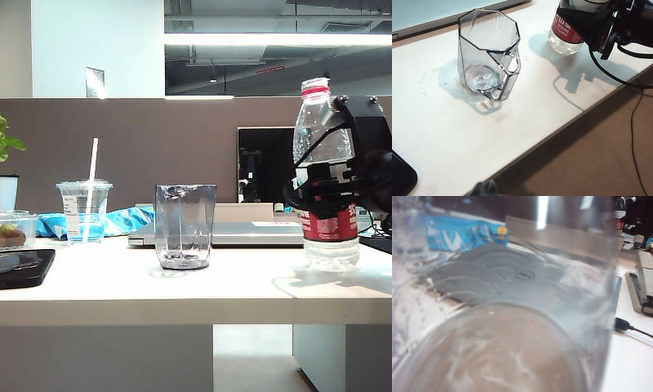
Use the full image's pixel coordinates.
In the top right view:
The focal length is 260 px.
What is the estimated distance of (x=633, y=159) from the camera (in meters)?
1.348

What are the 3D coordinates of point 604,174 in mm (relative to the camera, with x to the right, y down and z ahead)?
(383, 357, 1258)

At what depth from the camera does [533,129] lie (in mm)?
373

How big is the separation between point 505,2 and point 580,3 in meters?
0.179

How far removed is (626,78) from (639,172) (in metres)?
0.997

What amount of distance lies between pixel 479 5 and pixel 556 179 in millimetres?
919

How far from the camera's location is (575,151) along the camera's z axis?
128.9cm

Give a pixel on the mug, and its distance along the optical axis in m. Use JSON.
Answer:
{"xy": [487, 53], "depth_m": 0.300}

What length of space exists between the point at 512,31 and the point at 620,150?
3.927ft

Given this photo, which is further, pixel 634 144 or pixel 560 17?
pixel 634 144

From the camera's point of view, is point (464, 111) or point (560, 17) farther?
point (560, 17)

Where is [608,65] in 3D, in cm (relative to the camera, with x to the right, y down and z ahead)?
(15.9, -6.0, 49.0)

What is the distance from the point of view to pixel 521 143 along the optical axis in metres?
0.356

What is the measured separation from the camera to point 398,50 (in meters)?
0.395

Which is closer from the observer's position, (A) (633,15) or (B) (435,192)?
(B) (435,192)

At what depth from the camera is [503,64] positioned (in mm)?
310

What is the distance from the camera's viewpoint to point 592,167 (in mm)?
1263

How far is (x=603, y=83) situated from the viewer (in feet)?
1.511
